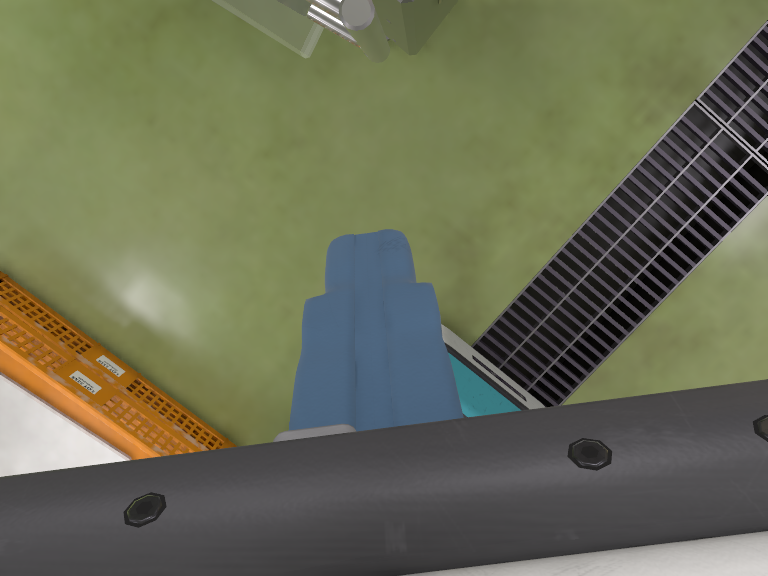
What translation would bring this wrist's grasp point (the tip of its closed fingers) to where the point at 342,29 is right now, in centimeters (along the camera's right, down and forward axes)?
(-1.6, -11.3, 12.4)

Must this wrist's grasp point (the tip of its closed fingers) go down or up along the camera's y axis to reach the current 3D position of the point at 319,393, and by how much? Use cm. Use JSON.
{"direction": "down", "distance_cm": 2.3}

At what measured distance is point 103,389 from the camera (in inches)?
50.37

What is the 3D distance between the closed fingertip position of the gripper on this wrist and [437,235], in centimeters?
114.5

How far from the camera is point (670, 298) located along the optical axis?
4.273ft

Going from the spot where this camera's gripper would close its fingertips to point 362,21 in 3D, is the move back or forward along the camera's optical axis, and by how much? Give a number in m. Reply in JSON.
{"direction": "forward", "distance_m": 0.040}

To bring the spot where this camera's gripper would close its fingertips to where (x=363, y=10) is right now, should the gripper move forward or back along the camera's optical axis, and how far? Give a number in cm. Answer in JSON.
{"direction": "forward", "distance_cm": 3.9}

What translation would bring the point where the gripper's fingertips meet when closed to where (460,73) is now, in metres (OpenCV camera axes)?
(0.152, -0.411, 1.055)

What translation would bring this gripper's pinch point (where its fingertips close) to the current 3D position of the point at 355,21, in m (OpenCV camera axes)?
(-0.006, -0.081, 0.040)

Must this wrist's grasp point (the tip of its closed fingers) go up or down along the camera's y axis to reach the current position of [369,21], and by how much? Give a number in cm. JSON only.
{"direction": "up", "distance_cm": 8.1}

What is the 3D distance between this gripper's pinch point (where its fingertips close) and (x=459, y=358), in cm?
101.7

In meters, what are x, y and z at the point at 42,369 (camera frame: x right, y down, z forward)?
(-0.656, 0.157, 1.206)

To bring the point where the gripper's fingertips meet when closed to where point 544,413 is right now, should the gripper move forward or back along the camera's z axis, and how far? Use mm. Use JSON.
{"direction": "back", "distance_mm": 88}

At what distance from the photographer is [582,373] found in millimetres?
1391

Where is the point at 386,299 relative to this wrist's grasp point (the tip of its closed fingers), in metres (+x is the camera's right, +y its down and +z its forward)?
(0.004, 0.008, -0.036)

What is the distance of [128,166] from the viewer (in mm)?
1301

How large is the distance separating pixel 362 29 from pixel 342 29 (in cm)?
8.9

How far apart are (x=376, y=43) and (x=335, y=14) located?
36 mm

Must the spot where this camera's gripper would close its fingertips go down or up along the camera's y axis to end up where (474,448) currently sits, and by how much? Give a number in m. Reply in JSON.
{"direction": "down", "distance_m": 0.024}
